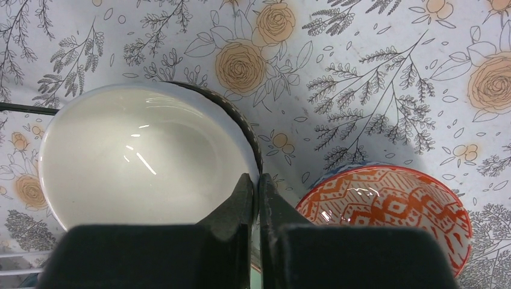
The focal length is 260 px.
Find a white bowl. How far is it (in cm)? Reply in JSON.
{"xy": [146, 153], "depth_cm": 17.6}
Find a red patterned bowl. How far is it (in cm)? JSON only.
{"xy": [375, 195], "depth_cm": 20.8}
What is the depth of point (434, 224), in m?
0.184
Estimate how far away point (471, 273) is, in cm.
23.2
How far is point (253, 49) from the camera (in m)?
0.193
